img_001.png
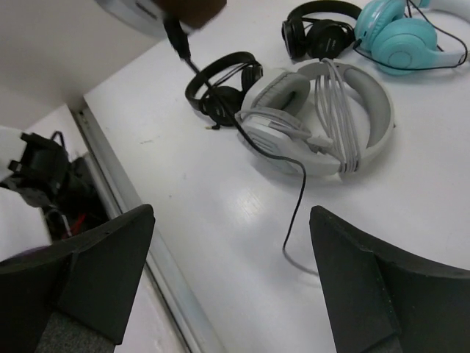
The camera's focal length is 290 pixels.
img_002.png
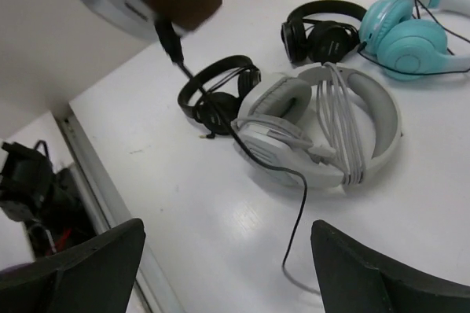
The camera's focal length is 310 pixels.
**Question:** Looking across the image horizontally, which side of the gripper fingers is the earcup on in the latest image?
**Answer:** Right.

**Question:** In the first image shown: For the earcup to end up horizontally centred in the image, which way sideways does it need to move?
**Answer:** Left.

